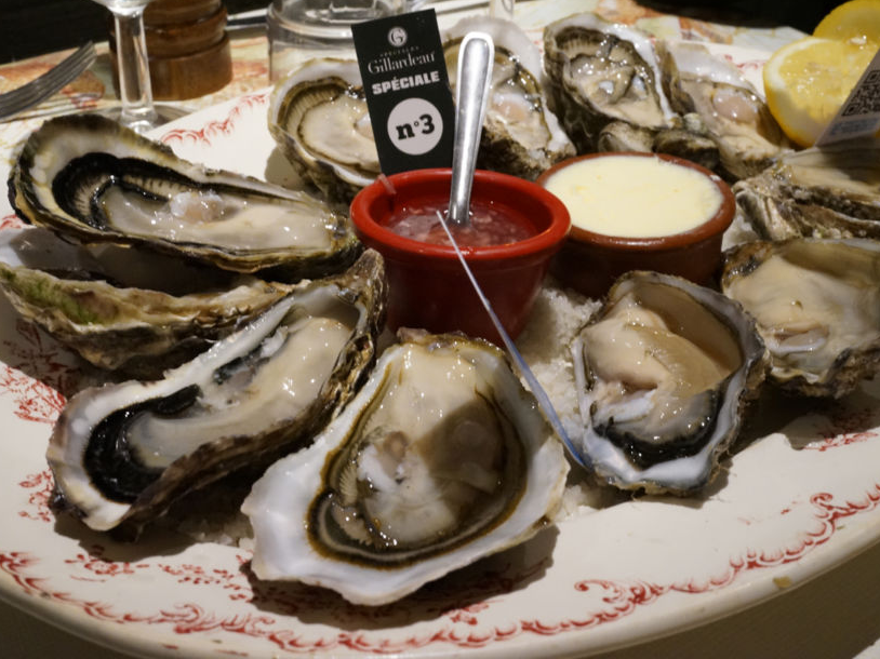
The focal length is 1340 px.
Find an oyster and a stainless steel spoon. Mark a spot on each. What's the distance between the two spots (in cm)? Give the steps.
Oyster: at (171, 202), depth ≈ 42.1 cm
Stainless steel spoon: at (468, 117), depth ≈ 43.3 cm
Gap across the image ≈ 9.8 cm
Depth gap = 43.3 - 42.1 = 1.2 cm
Straight-line distance = sqrt(gap across the image^2 + depth gap^2) = sqrt(9.8^2 + 1.2^2) = 9.9 cm
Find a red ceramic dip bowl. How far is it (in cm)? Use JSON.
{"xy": [439, 266], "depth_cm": 39.7}
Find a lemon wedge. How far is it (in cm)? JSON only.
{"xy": [862, 19], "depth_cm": 52.0}
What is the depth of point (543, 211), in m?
0.420
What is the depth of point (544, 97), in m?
0.513
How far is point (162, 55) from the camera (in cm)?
55.9
